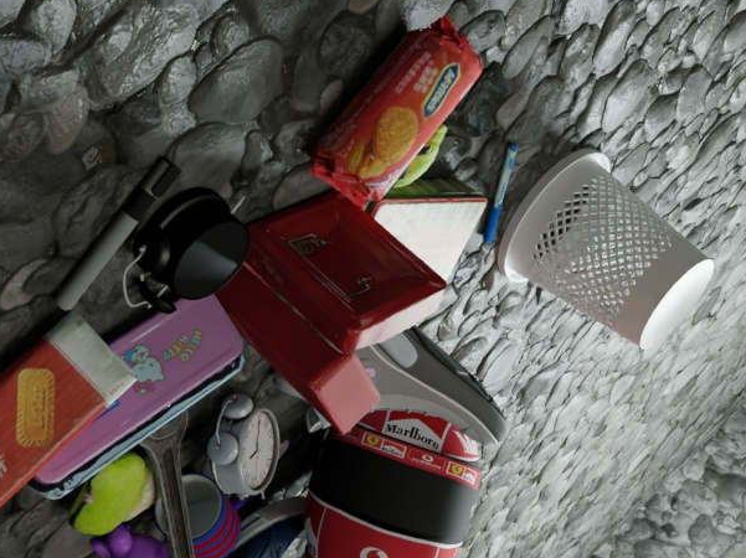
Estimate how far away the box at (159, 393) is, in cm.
98.8
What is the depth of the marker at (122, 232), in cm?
87.4
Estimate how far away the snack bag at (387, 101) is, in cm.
99.2
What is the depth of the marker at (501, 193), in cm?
129.8
